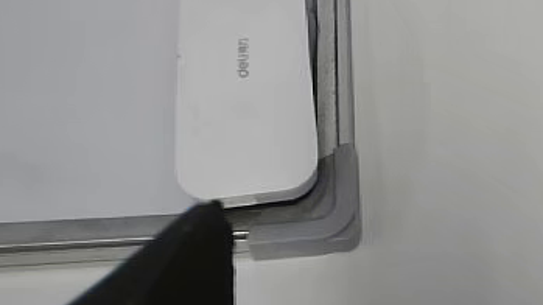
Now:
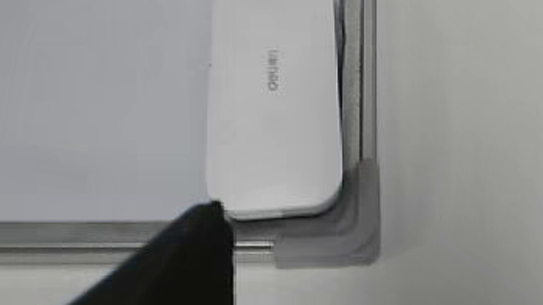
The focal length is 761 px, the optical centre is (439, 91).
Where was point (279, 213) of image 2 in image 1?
[253, 201]
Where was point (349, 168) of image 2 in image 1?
[325, 155]
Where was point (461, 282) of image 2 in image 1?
[446, 265]
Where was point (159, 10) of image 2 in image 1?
[127, 8]
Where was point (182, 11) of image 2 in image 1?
[151, 9]
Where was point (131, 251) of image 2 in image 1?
[100, 247]
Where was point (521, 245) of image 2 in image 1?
[507, 225]
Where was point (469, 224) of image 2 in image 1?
[452, 207]
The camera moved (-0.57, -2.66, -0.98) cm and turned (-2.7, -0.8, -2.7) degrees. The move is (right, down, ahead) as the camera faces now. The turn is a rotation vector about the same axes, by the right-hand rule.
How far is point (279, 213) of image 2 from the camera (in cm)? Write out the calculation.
In image 1: (253, 201)
Lens distortion: small
With the camera's turn undone = (253, 201) rotated by (2.7, 0.8, 2.7) degrees = (261, 156)
Disparity in y = 156 - 213 = -57 px
Pixels from centre = 156 - 91 = 65 px
Depth = (focal length * move down - pixels from centre * move ahead) / disparity = (761 * (-2.66) - 65 * (-0.98)) / (-57) = (-2024.26 - (-63.7)) / (-57) = -1960.56 / (-57) = 34.4 cm
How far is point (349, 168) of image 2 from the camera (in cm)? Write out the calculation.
In image 1: (325, 155)
Lens distortion: small
With the camera's turn undone = (325, 155) rotated by (2.7, 0.8, 2.7) degrees = (334, 114)
Disparity in y = 114 - 168 = -54 px
Pixels from centre = 114 - 91 = 23 px
Depth = (focal length * move down - pixels from centre * move ahead) / disparity = (761 * (-2.66) - 23 * (-0.98)) / (-54) = (-2024.26 - (-22.54)) / (-54) = -2001.72 / (-54) = 37.1 cm
